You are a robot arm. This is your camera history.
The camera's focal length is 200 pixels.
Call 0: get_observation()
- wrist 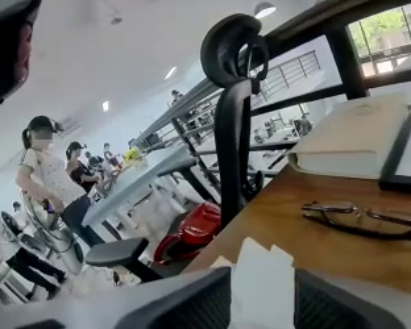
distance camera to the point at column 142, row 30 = 4216 mm
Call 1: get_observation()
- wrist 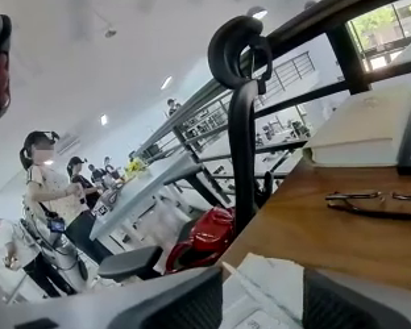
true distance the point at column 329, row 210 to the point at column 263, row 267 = 113 mm
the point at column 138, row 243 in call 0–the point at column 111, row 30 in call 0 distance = 4888 mm
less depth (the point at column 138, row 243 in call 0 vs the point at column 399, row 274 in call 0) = the point at column 399, row 274 in call 0
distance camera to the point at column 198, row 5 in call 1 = 4316 mm
